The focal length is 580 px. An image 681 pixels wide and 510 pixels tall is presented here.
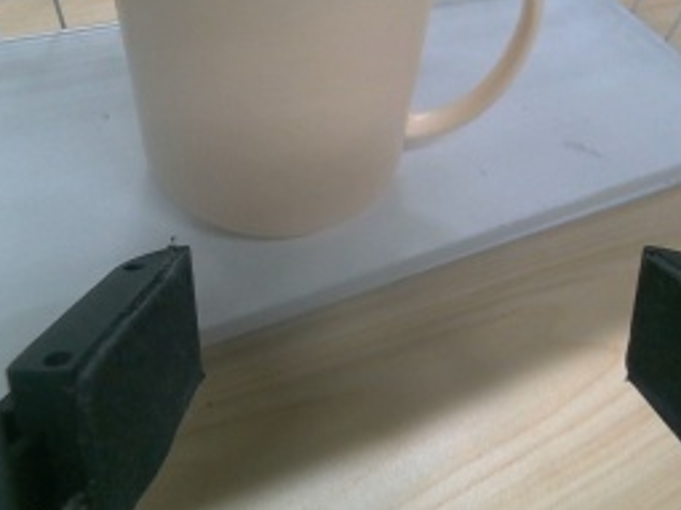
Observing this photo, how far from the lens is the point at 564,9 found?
289 mm

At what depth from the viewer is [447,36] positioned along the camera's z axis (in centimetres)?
26.4

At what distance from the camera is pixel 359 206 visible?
0.621 ft

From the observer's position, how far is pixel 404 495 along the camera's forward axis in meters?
0.157

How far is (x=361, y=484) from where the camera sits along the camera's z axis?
0.158 m

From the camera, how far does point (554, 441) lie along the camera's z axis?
170 mm

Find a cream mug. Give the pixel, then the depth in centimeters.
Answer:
(281, 70), 13.1 centimeters

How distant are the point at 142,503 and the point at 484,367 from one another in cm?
10.5

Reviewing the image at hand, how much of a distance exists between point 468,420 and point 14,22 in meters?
0.247

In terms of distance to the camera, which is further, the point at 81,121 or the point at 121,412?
the point at 81,121

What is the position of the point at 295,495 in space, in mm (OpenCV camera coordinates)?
(-12, 64, 155)

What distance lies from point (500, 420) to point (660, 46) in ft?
0.709

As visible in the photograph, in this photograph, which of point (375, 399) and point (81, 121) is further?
point (81, 121)

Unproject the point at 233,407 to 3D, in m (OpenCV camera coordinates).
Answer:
(-0.030, 0.043, 0.167)

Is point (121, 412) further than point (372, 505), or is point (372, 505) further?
point (372, 505)

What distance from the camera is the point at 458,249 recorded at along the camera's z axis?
198mm

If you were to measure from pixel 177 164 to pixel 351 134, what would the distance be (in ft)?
0.165

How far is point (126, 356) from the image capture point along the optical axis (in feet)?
0.247
